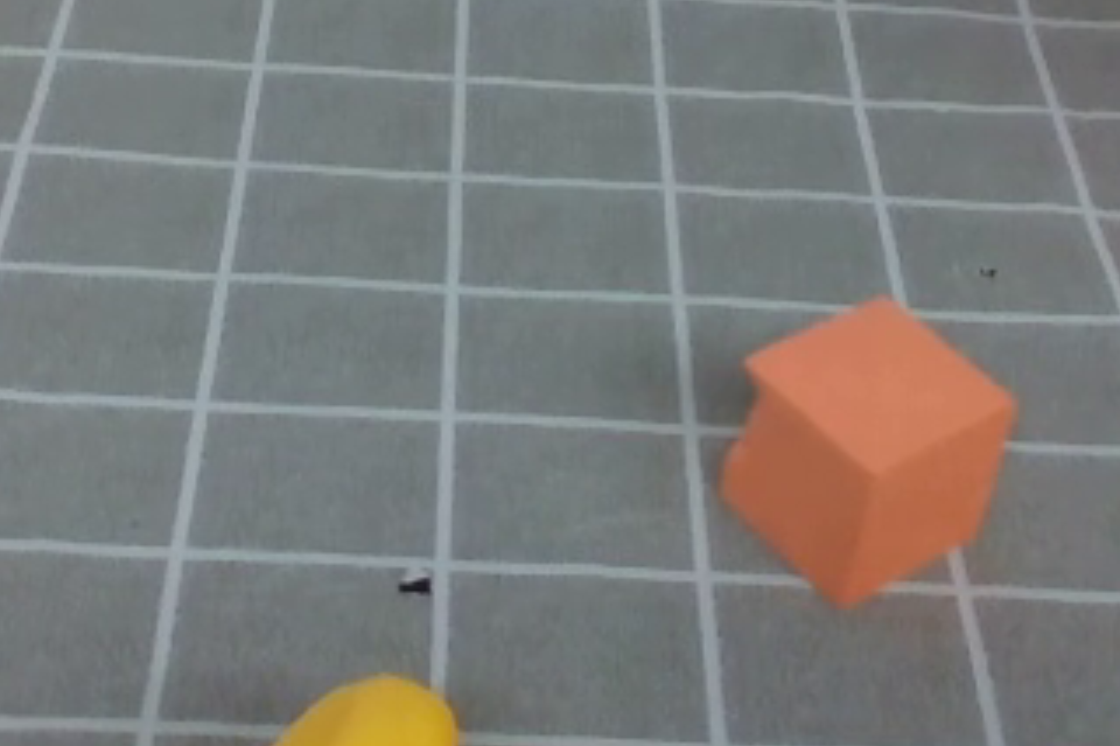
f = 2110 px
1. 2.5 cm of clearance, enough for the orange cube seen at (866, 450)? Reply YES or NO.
NO
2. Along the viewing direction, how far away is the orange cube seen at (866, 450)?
37.6 cm or so.
